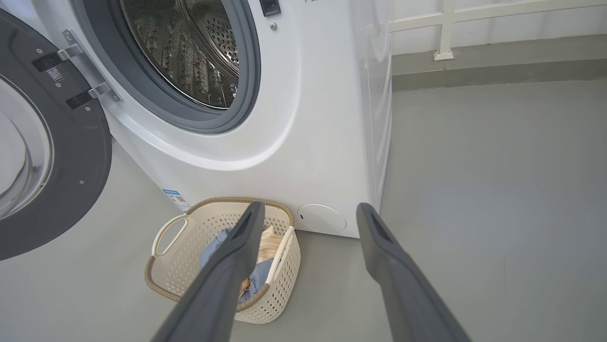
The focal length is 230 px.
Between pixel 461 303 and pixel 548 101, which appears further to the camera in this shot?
pixel 548 101

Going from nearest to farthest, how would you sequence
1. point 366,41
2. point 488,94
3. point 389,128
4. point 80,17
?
point 366,41, point 80,17, point 389,128, point 488,94

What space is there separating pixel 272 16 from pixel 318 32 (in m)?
0.062

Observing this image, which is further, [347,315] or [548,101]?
[548,101]

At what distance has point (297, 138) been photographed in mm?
359

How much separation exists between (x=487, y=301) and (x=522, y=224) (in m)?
0.182

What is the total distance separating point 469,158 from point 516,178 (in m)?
0.111

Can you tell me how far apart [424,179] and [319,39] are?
1.565ft

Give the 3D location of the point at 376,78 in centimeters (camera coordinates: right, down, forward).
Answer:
(11.3, -14.4, 35.9)

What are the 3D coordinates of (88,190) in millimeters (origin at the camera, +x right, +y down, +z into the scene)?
(-436, 37, 464)

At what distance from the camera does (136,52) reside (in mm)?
433

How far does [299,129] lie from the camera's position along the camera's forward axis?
1.134 ft

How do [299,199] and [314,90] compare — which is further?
[299,199]

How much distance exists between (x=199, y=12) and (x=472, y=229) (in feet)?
2.535

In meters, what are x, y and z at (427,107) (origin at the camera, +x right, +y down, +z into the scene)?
(0.449, -0.231, 0.832)

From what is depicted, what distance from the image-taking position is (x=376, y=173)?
1.369 ft

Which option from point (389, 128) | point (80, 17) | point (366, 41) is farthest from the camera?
point (389, 128)

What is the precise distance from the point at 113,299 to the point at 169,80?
1.824 feet

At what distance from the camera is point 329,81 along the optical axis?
28.0 cm

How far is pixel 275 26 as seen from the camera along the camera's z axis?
0.891 feet

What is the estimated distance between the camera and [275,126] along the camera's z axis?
1.232 feet

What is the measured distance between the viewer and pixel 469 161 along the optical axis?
23.47 inches

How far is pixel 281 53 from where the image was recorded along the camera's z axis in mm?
291
